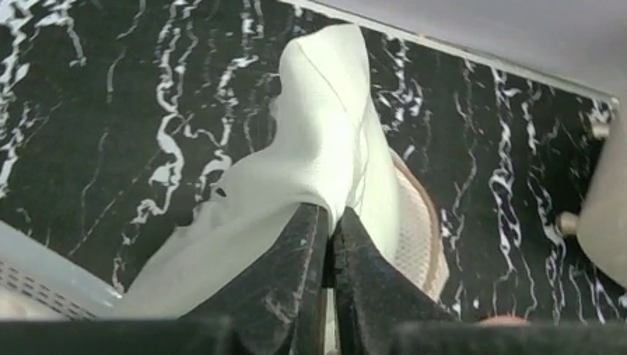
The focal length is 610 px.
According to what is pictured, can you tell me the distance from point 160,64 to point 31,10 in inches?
4.41

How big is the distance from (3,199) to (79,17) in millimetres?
165

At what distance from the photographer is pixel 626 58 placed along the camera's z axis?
0.65 meters

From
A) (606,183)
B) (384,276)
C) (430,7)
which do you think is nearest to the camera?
(384,276)

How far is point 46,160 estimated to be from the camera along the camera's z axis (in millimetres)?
474

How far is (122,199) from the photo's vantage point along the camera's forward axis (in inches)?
19.08

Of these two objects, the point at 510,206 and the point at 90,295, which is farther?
the point at 510,206

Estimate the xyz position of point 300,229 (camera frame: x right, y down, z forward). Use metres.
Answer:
(-0.002, 0.010, 0.121)

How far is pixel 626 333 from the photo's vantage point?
0.107 feet

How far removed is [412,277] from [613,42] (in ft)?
1.25

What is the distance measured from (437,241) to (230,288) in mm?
372

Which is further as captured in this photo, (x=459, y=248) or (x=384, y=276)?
(x=459, y=248)

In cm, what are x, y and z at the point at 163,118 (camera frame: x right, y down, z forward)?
(-12.6, -5.1, 51.4)

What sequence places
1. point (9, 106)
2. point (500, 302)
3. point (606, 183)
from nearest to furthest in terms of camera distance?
point (9, 106)
point (606, 183)
point (500, 302)

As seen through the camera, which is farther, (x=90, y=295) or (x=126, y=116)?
(x=126, y=116)

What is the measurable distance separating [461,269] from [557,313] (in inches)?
4.43

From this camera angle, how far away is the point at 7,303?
382mm

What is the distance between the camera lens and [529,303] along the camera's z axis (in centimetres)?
57.8

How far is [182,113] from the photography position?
1.707ft

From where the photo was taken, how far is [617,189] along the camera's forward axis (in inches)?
19.41

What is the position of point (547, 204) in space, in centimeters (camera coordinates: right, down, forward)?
(24.3, 2.8, 61.8)

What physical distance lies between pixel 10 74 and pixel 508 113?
47.4cm

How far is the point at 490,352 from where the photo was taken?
0.106ft
